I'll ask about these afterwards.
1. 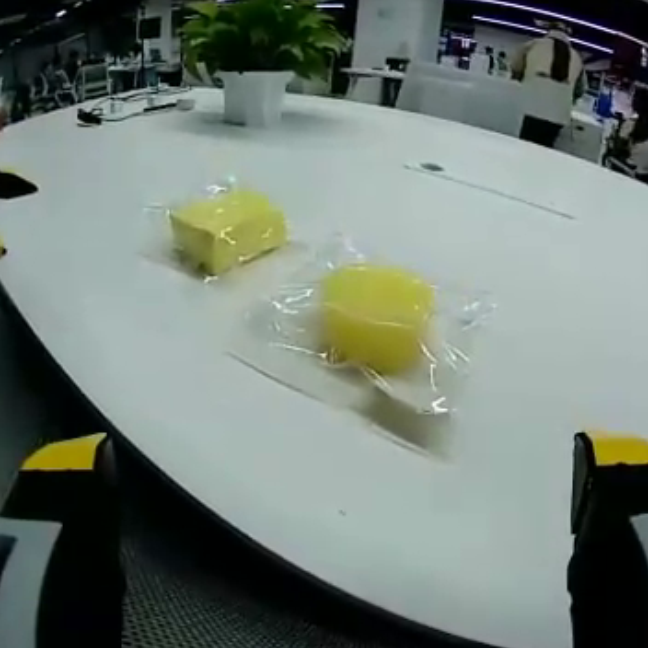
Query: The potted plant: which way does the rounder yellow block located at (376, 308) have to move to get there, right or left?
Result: left
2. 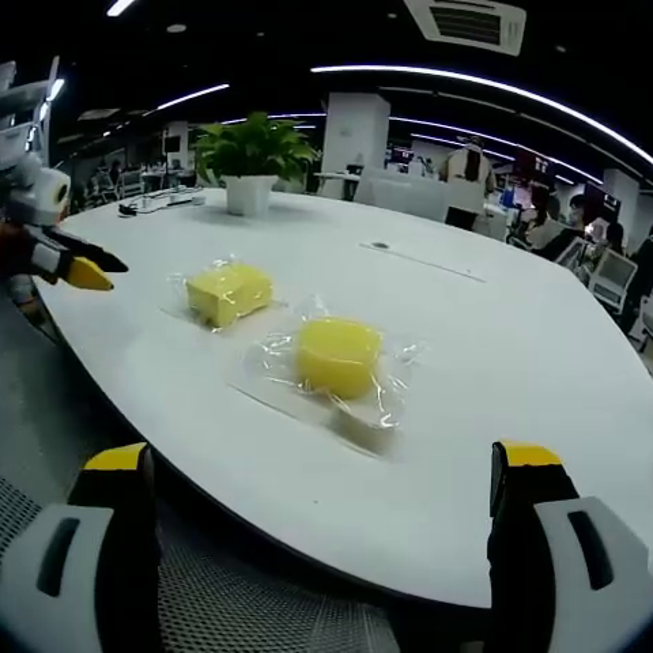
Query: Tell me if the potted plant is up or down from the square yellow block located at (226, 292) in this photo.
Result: up
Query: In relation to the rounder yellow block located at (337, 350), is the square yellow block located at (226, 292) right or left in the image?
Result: left
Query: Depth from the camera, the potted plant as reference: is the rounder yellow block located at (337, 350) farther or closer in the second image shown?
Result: closer
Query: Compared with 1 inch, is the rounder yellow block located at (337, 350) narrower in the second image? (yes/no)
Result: no
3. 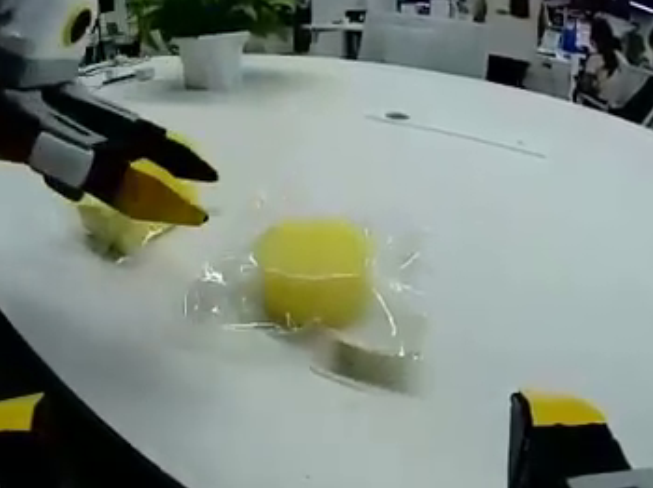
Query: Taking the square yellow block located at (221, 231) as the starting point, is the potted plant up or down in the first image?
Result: up
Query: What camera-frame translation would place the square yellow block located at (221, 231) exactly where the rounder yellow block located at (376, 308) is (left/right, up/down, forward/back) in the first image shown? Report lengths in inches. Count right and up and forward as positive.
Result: [+4.8, -2.2, -2.8]
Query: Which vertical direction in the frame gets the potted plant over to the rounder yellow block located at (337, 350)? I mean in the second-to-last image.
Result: down
